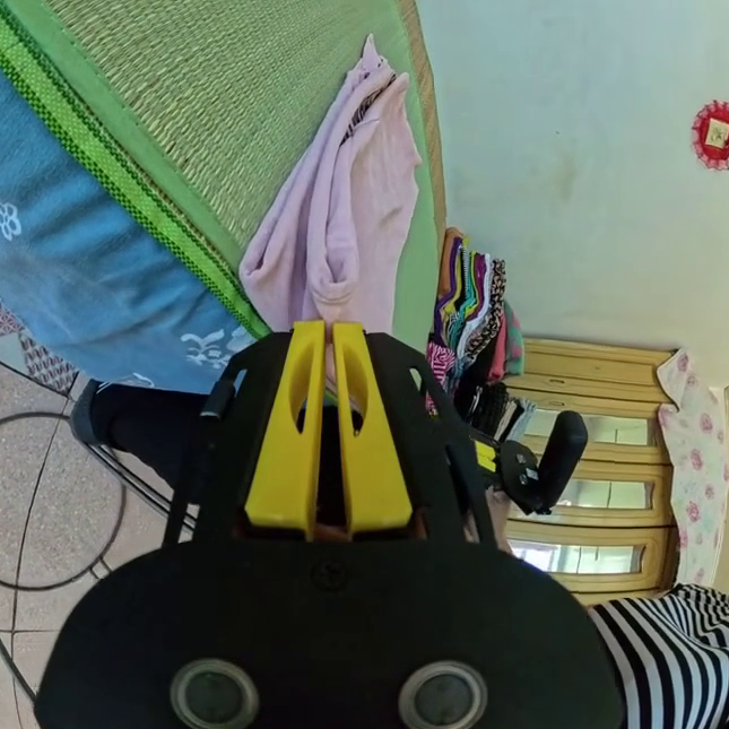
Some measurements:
[INFO] range to pixel (435, 133): 94.0cm
[INFO] camera proximity pixel (154, 110) vs pixel (145, 251): pixel (154, 110)
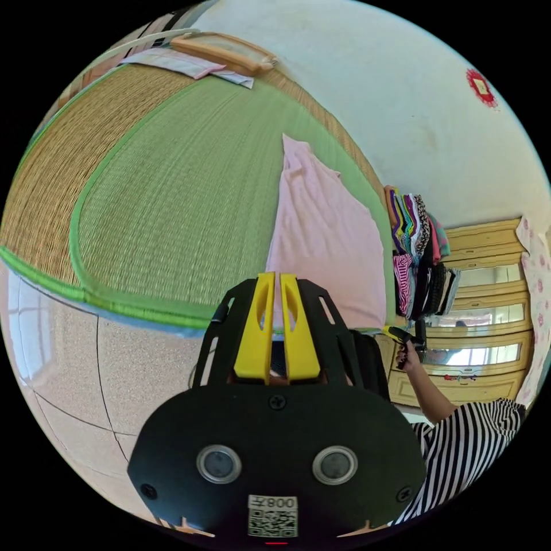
[INFO] range to pixel (234, 182): 25.7cm
[INFO] camera proximity pixel (302, 213) vs pixel (185, 277): pixel (185, 277)
